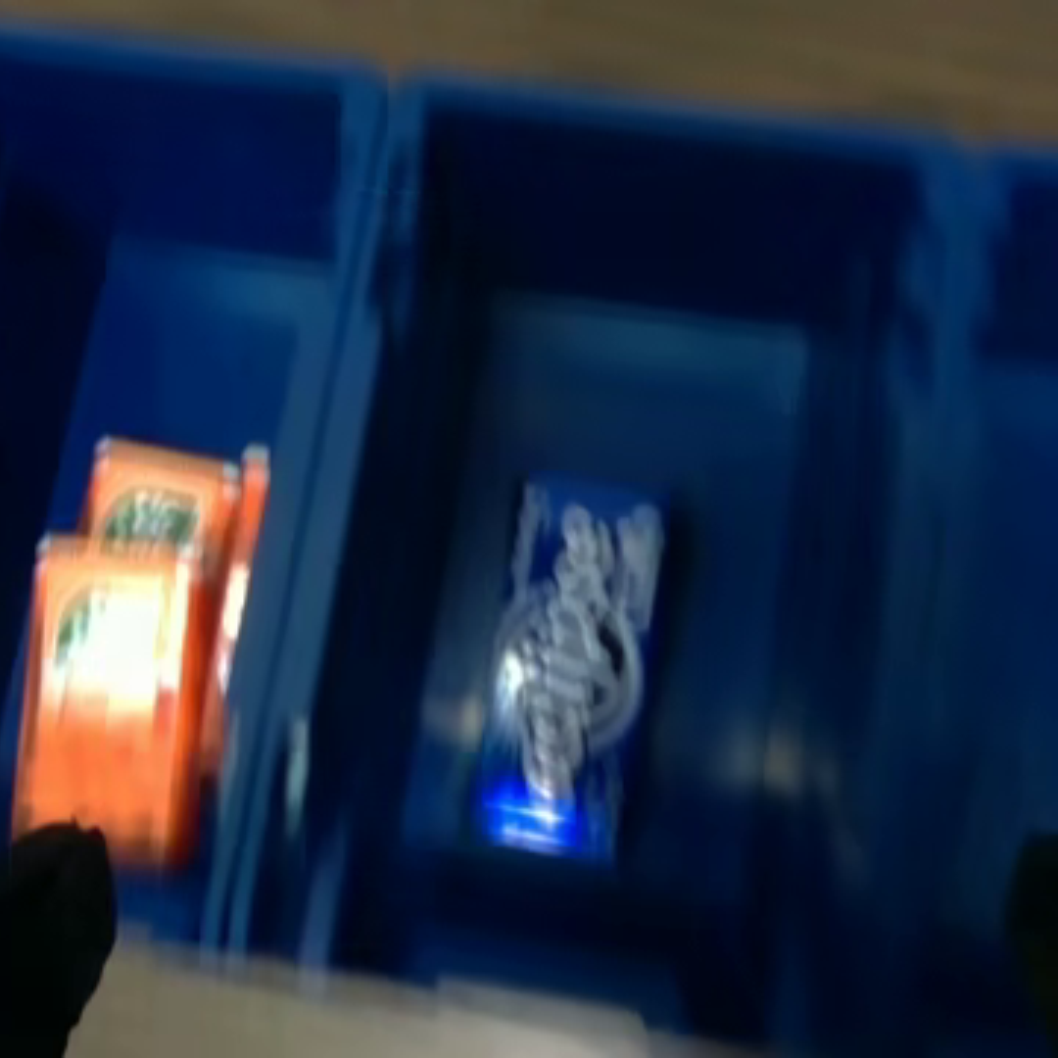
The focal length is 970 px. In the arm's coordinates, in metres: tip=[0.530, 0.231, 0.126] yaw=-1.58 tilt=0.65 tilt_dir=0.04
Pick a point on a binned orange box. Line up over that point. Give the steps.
Binned orange box: pixel (121, 615)
Where the gripper would land: (595, 762)
Offset right in the image ≈ -0.100 m
Offset up in the image ≈ 0.028 m
Image right, in the arm's axes = (cos(yaw), sin(yaw)) = (cos(-1.58), sin(-1.58)) = (-0.009, -1.000)
Image up, in the arm's axes = (-sin(yaw), cos(yaw)) = (1.000, -0.009)
Move = offset right × image right + offset up × image up = -0.100 × (-0.009, -1.000) + 0.028 × (1.000, -0.009) = (0.029, 0.100) m
New position = tip + move = (0.530, 0.231) + (0.029, 0.100) = (0.559, 0.331) m
Distance to move = √(0.029² + 0.100²) = 0.104 m
Lined up to begin with (within 0.02 m)? 0.104 ≥ 0.02, so no
